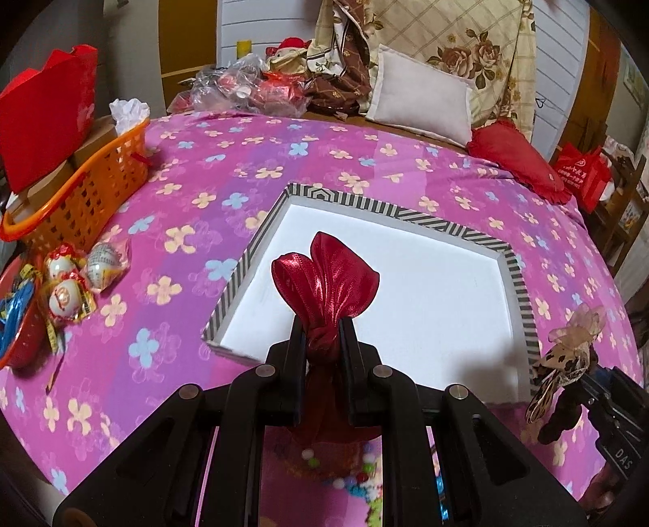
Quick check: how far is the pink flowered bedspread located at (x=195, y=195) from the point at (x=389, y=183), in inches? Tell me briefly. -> Around 12.3 inches.
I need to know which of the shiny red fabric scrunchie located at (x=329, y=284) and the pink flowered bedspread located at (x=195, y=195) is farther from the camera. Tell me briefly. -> Looks like the pink flowered bedspread.
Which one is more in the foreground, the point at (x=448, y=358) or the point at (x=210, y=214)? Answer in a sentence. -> It looks like the point at (x=448, y=358) is nearer.
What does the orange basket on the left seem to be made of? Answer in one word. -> Plastic
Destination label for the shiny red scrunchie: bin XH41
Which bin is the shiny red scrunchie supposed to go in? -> Bin XH41
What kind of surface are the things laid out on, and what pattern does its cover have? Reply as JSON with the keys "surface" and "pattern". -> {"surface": "bed", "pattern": "floral"}
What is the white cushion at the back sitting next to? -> The white cushion is next to a red cushion.
